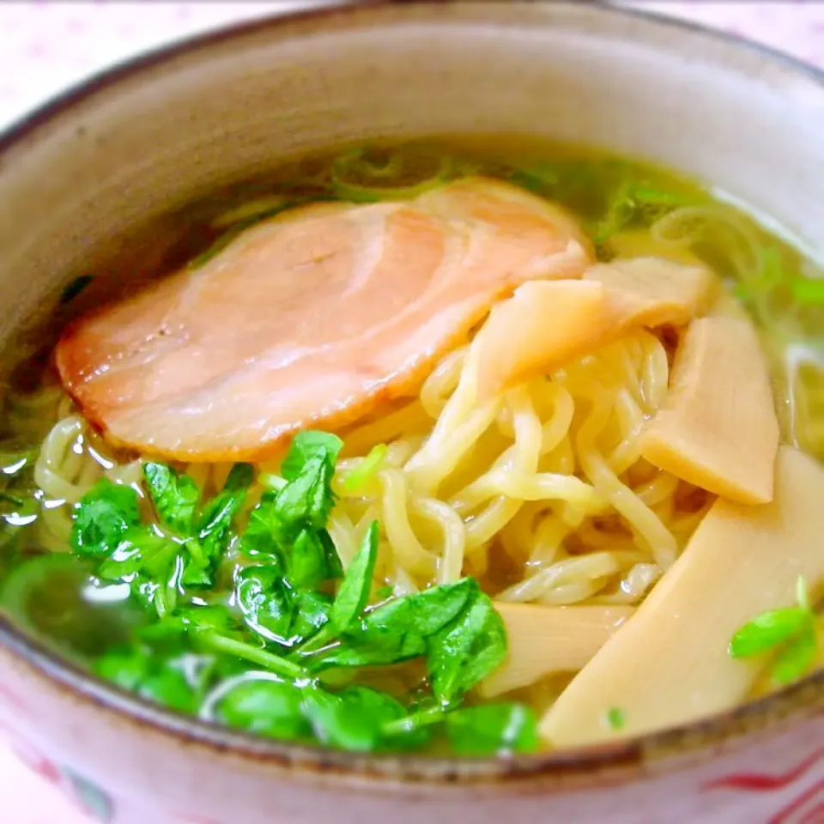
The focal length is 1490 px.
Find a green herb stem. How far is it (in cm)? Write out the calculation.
Position in the image: (251, 654)
Endpoints: (195, 632), (309, 676)
Apparent span = sqrt((309 - 195)^2 + (676 - 632)^2) = 122 px
Actual span ≈ 1.7 cm
Depth = focal length * actual span / apparent span = 1490 * 1.7 / 122 = 20.8 cm
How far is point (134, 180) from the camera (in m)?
0.258
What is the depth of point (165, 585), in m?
0.217
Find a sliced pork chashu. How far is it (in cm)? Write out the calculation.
Position in the image: (309, 319)
Endpoints: (81, 405), (571, 221)
Apparent span = sqrt((571 - 81)^2 + (405 - 221)^2) = 523 px
Actual span ≈ 8.6 cm
Depth = focal length * actual span / apparent span = 1490 * 8.6 / 523 = 24.5 cm
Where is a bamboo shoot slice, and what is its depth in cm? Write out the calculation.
Position in the image: (584, 316)
Endpoints: (480, 355), (708, 269)
Apparent span = sqrt((708 - 480)^2 + (355 - 269)^2) = 244 px
Actual span ≈ 3.8 cm
Depth = focal length * actual span / apparent span = 1490 * 3.8 / 244 = 23.2 cm
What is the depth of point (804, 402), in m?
0.246
